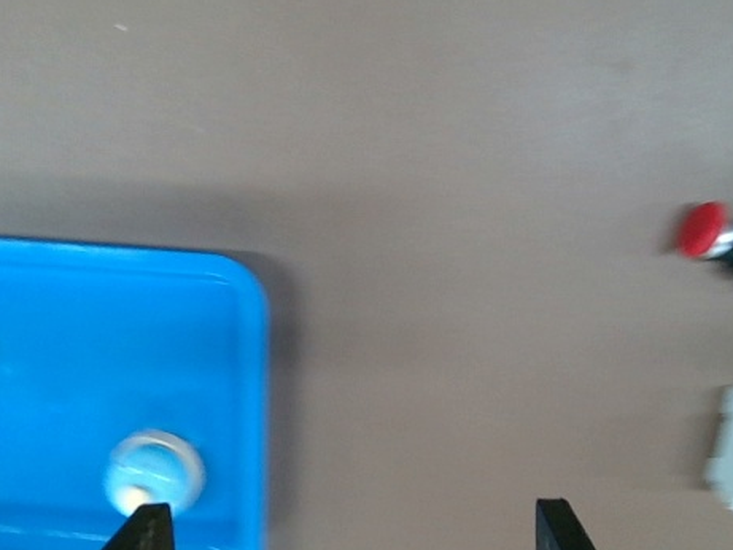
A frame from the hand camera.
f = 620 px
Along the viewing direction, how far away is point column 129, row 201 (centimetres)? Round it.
around 43cm

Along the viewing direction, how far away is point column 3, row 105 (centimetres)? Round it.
around 43cm

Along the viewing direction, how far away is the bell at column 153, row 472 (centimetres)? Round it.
around 43cm

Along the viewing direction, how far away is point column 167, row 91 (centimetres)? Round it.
around 42cm

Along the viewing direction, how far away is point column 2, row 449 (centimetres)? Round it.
around 48cm

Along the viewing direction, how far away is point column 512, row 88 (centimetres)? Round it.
around 39cm

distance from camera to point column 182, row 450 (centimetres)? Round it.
around 45cm

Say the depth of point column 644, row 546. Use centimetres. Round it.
around 45cm

